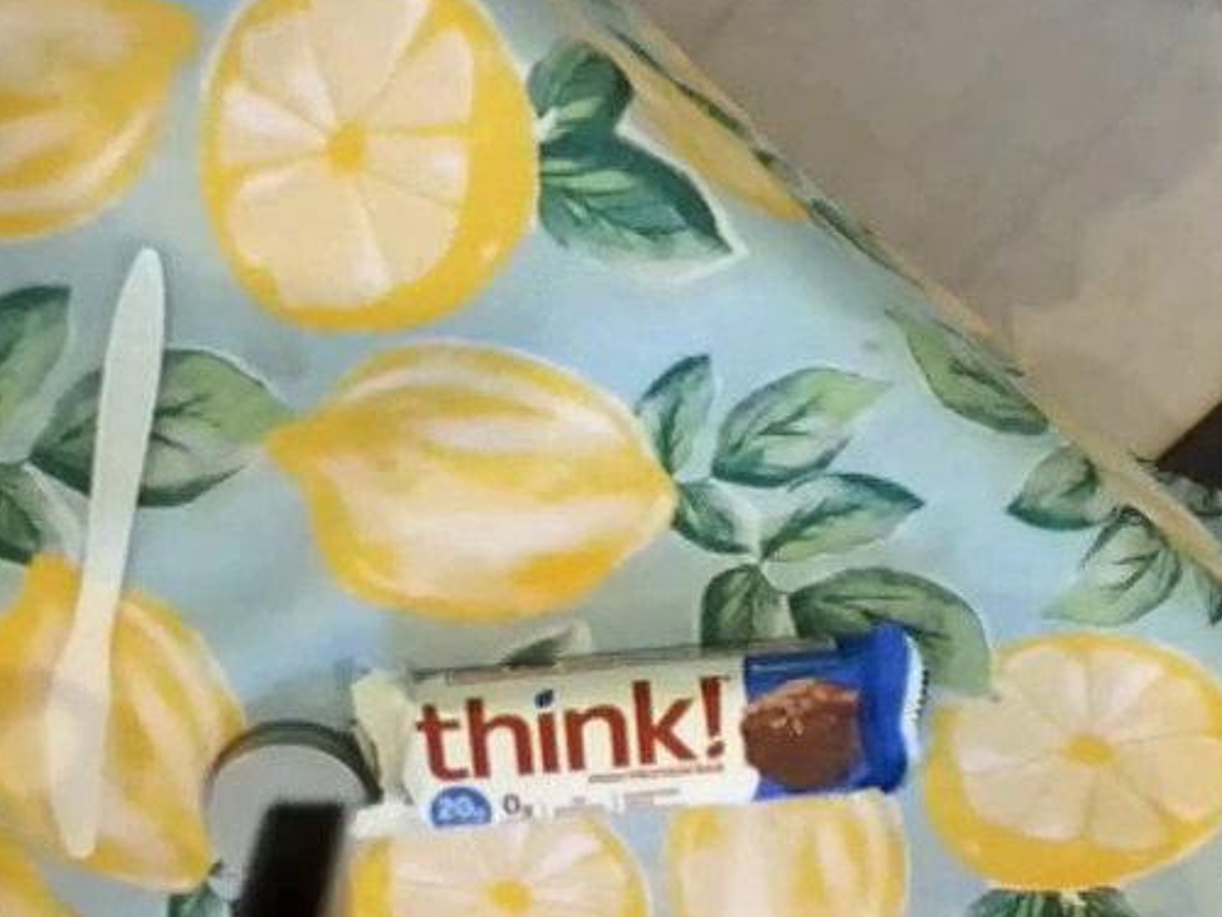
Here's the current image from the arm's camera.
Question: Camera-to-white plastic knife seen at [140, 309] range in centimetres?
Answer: 40.1

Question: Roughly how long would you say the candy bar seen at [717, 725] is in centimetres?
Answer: 13.1

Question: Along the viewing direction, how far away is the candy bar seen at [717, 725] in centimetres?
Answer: 42.1

